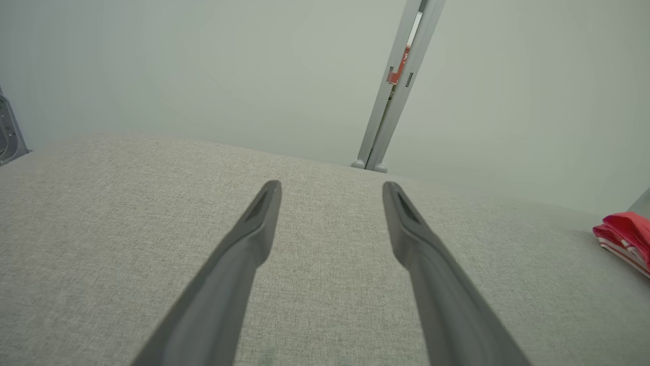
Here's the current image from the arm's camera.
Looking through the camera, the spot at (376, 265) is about 23.8 cm away.
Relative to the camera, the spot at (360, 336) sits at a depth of 18.3 cm.
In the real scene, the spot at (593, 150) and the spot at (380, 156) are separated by 64.8 cm, point to point.
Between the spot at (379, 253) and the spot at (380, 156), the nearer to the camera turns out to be the spot at (379, 253).
